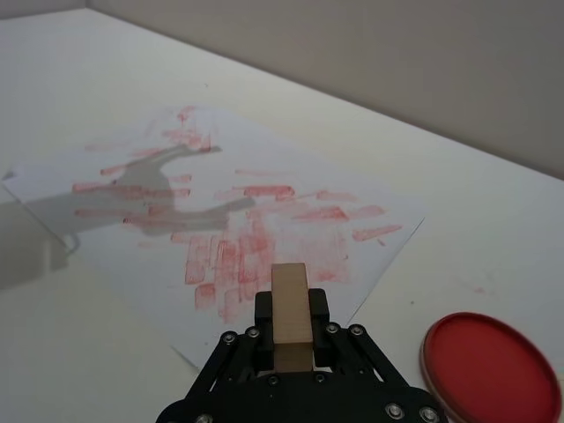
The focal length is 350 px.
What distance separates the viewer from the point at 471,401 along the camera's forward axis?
15.7cm

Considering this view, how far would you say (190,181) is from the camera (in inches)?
11.02

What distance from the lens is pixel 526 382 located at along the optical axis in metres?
0.16

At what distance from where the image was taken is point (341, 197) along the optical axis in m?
0.28

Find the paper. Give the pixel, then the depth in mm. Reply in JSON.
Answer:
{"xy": [239, 204], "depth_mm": 263}

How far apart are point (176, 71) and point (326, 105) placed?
19.9cm

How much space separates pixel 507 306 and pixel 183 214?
0.725ft

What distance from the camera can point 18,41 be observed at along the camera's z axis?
487mm

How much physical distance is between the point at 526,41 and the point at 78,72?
1.594ft

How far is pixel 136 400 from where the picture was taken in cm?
15.7

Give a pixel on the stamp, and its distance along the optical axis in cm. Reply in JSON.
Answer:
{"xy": [291, 304], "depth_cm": 15.4}

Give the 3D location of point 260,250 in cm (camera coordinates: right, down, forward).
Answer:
(-1.6, 2.6, 23.0)

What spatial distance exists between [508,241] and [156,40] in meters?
0.54

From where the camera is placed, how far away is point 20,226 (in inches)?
9.28

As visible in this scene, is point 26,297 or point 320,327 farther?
point 26,297

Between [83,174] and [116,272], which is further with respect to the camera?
[83,174]

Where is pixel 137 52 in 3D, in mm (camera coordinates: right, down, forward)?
(-207, -226, 486)

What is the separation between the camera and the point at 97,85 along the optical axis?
0.40 m
